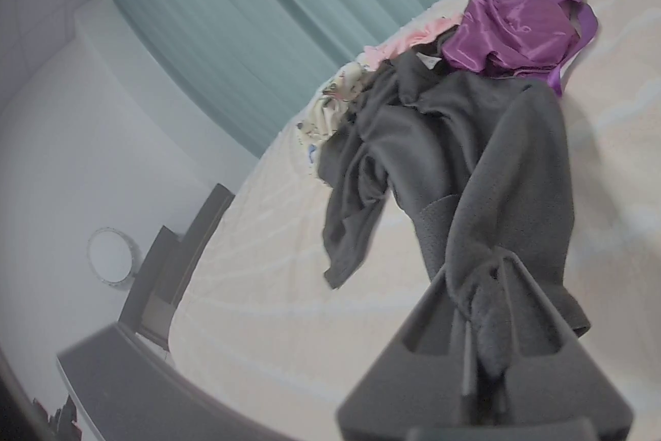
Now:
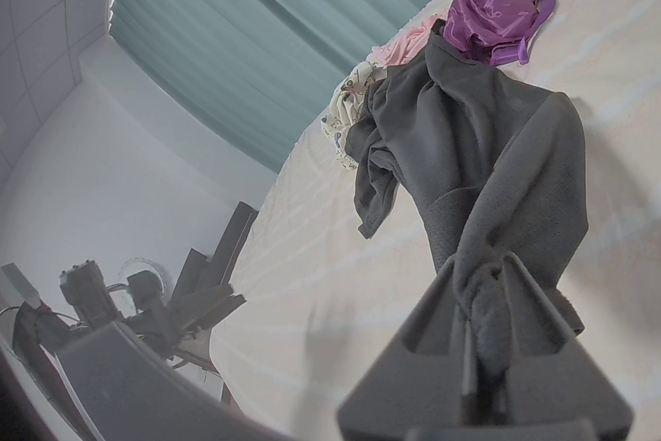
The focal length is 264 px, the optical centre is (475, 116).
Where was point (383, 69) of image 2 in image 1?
[373, 74]
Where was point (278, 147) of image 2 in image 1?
[263, 132]
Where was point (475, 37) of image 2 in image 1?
[493, 55]
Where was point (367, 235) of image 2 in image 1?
[333, 284]
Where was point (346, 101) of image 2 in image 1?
[327, 108]
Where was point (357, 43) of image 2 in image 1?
[356, 37]
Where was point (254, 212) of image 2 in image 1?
[230, 196]
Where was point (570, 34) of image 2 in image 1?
[620, 70]
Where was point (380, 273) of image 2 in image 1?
[344, 343]
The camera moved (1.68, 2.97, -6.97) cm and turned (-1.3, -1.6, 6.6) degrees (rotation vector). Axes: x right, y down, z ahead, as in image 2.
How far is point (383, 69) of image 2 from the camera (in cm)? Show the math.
Match in image 1: (373, 74)
Lens distortion: small
Without the rotation = (373, 74) rotated by (1.3, 1.6, -6.6) degrees = (377, 80)
Disparity in y = 80 - 69 = 11 px
Pixels from centre = 80 - 116 = -36 px
Depth = (focal length × move down - pixels from centre × move ahead) / disparity = (264 × 2.97 - (-36) × (-6.97)) / 11 = (784.08 - 250.92) / 11 = 533.16 / 11 = 48.5 cm
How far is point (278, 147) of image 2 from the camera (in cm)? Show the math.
Match in image 1: (263, 132)
Lens distortion: too large to triangulate
Depth ≈ 221.6 cm
